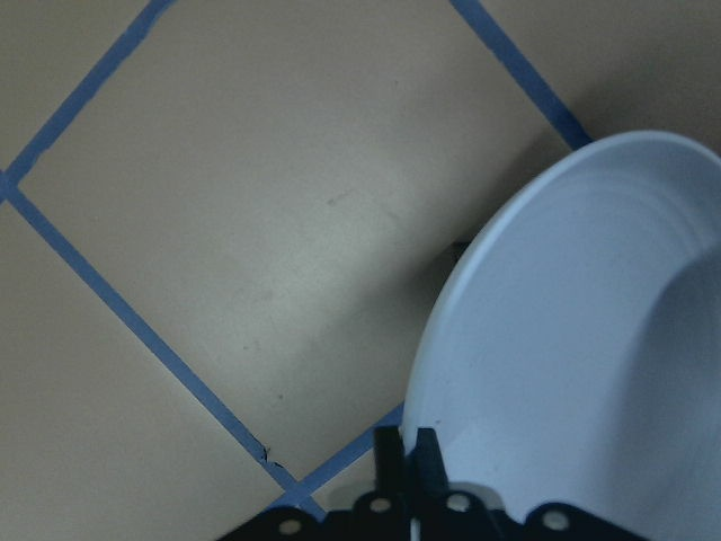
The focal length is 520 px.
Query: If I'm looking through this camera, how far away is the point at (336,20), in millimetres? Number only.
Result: 246
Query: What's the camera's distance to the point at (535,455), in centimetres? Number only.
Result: 20.5
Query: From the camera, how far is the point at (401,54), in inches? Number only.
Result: 9.7
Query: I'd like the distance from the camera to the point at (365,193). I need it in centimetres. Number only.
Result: 26.0
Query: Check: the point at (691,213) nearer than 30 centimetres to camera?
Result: yes
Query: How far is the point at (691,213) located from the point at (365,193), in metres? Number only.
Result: 0.141
